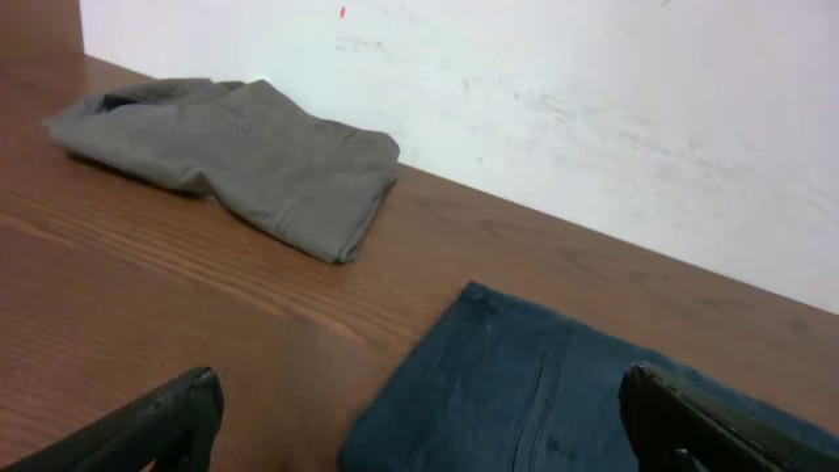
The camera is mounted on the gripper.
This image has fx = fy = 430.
the navy cloth near (496,401) gripper-relative location - 5.4cm to the right, 16.9cm down, 15.2cm forward
jaw tips to the grey garment near (219,139) forward along the tool axis - 35.5cm
the grey garment near (219,139) left-right relation to gripper - left
